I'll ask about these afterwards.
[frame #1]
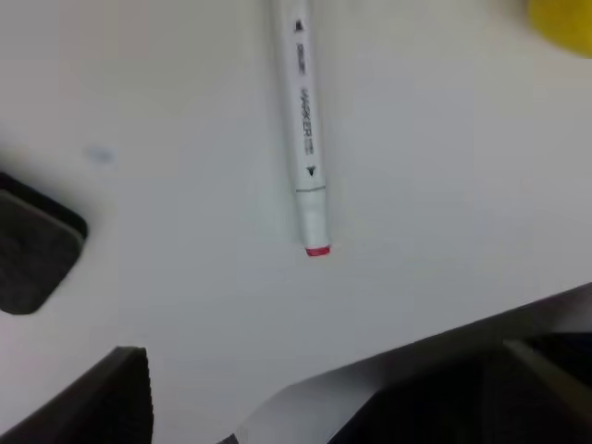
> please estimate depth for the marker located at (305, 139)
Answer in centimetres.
26.7 cm
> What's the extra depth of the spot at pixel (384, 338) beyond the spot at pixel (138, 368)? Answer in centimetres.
22.4 cm
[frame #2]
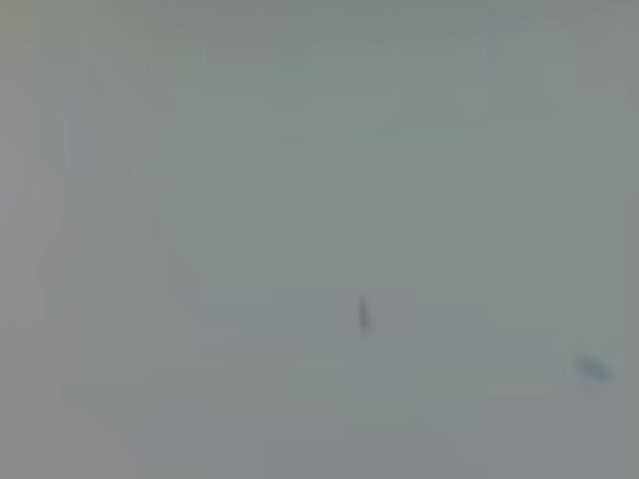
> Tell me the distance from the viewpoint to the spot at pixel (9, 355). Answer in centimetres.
42.2 cm
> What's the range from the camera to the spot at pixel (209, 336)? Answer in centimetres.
42.7 cm
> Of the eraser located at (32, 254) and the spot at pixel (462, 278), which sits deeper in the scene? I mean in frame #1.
The spot at pixel (462, 278)
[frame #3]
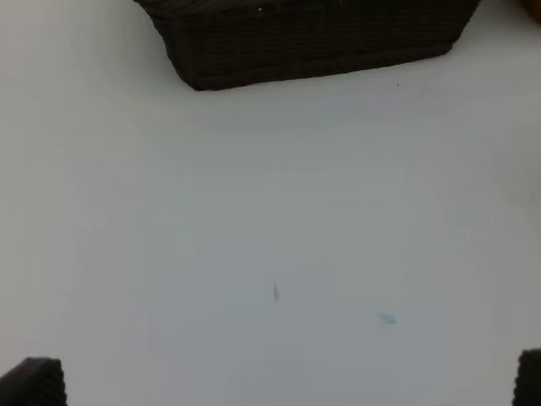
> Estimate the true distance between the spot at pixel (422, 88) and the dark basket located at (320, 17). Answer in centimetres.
11.6 cm
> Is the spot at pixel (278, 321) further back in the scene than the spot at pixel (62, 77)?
No
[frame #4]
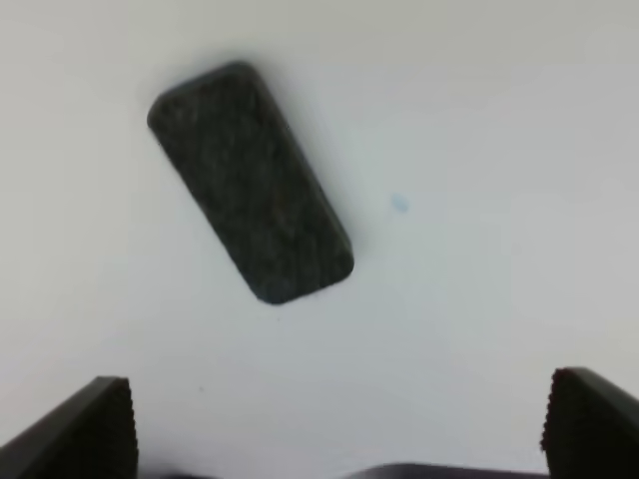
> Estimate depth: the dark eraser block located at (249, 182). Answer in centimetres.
27.0 cm
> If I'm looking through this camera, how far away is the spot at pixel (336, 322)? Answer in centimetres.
32.5 cm
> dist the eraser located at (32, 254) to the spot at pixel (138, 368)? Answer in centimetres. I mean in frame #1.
16.6 cm
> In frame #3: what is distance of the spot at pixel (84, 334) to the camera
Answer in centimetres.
40.6 cm
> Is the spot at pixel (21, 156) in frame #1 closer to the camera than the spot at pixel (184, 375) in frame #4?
Yes
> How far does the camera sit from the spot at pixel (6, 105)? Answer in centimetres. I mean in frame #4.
26.6 cm
